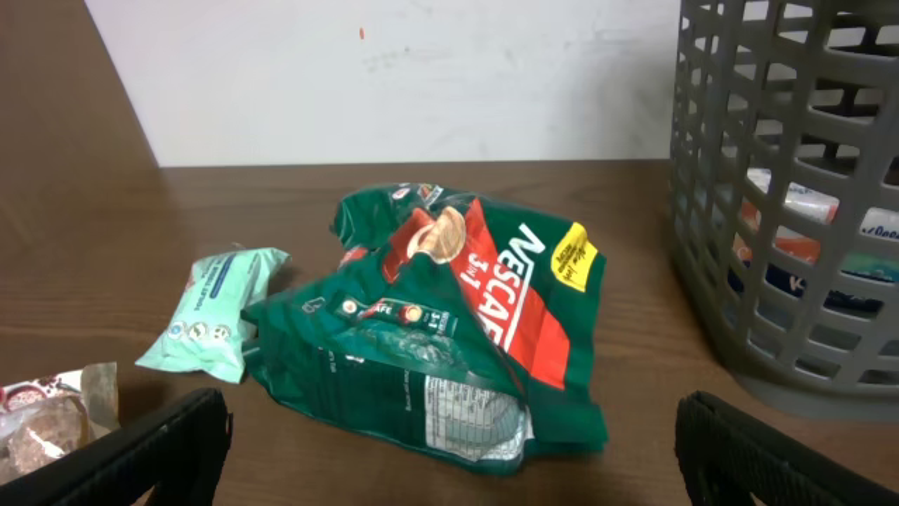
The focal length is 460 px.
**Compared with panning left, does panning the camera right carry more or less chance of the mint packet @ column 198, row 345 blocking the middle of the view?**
less

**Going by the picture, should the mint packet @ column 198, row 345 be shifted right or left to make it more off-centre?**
left

